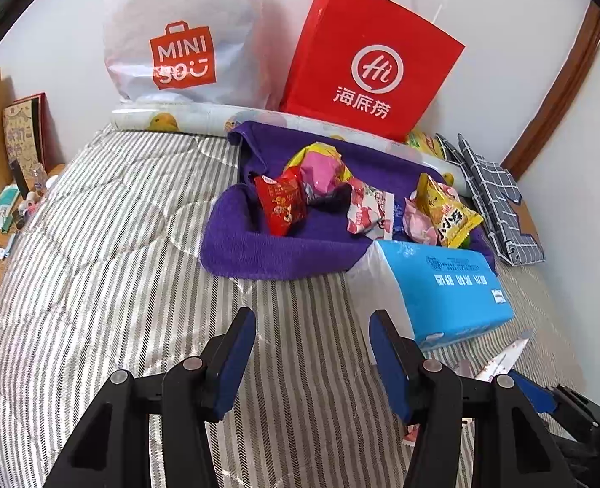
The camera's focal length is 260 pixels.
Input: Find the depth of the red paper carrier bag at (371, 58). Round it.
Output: ~31 centimetres
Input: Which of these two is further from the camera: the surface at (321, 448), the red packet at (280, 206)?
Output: The red packet at (280, 206)
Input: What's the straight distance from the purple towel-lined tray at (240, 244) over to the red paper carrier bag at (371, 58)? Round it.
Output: ~34 centimetres
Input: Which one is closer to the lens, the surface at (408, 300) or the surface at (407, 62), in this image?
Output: The surface at (408, 300)
